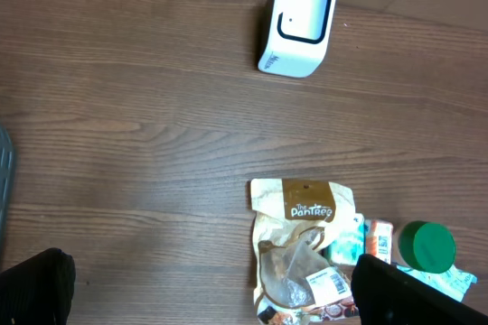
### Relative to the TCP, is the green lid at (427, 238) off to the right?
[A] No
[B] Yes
[B] Yes

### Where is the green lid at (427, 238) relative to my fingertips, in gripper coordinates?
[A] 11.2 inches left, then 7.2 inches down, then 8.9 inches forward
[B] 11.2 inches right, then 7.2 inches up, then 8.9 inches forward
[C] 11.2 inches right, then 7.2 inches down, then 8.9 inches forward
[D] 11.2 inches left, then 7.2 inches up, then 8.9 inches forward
[C] 11.2 inches right, then 7.2 inches down, then 8.9 inches forward

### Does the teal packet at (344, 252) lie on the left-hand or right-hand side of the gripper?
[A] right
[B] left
[A] right

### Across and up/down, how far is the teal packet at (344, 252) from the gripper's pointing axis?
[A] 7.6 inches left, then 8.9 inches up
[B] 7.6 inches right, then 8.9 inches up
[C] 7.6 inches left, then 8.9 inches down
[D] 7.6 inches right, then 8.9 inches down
[D] 7.6 inches right, then 8.9 inches down

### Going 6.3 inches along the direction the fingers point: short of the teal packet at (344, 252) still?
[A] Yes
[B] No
[A] Yes

